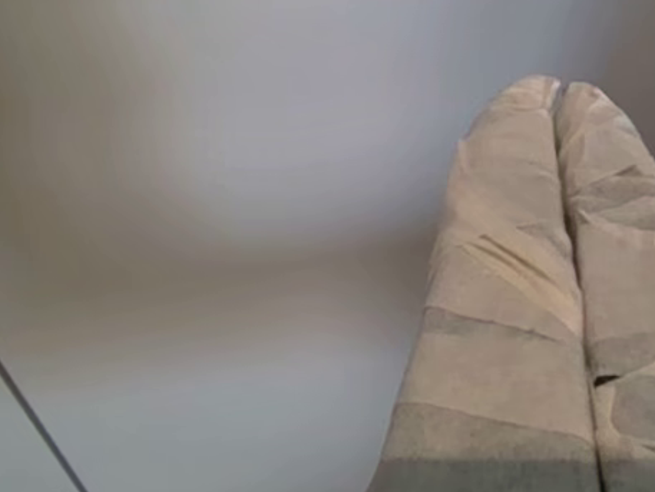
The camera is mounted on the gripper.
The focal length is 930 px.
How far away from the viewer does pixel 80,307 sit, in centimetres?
52.4
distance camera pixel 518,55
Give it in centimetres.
43.9
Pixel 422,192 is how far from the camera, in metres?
0.501
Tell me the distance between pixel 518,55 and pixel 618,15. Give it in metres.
0.053
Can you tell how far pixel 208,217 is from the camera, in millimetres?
488
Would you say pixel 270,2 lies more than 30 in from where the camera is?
No.
